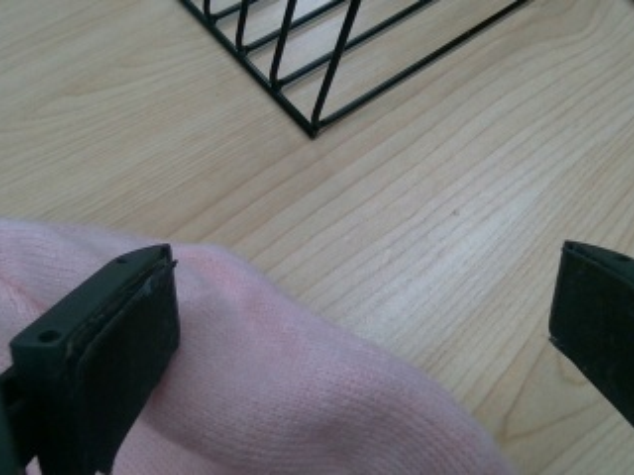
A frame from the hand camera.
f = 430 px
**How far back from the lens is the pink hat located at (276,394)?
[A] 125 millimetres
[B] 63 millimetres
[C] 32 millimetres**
A

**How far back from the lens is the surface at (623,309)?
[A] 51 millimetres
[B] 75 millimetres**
B

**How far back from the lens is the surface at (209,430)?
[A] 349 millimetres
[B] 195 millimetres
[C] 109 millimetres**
C

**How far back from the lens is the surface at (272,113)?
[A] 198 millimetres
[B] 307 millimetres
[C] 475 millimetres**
A

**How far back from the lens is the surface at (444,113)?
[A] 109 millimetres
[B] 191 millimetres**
B

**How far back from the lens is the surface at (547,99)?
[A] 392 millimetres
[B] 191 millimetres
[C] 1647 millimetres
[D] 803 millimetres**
B

